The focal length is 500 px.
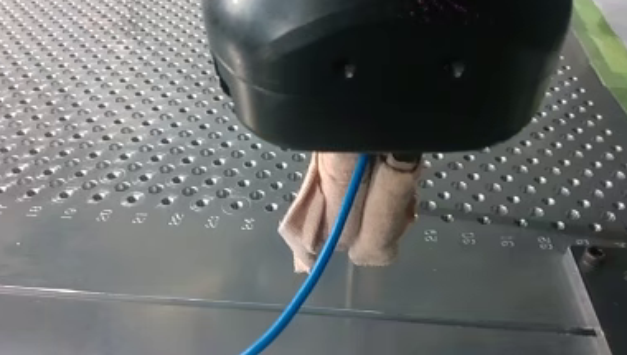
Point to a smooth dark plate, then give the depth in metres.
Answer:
[142,316], 0.227 metres

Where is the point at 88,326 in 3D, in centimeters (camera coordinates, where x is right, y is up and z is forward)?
(-9.9, -6.5, 22.3)

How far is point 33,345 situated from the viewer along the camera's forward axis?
215 millimetres

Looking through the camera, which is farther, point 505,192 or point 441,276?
point 505,192

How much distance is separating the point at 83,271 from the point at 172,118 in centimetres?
14.5

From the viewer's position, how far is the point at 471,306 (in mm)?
229

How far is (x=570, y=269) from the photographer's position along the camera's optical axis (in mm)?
245

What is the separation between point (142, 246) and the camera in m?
0.262

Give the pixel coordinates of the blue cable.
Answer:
(306, 289)

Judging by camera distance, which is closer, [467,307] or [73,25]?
[467,307]

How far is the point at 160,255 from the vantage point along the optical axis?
0.257m

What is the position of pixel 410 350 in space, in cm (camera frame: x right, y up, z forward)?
(4.1, -7.4, 21.1)

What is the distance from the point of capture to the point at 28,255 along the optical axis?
257mm

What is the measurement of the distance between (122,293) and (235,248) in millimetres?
56

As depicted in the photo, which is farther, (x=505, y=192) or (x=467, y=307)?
(x=505, y=192)

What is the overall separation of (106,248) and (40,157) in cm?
10.5

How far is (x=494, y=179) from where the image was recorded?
30.5 cm

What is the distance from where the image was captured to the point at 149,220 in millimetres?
277

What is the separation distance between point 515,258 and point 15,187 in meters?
0.285
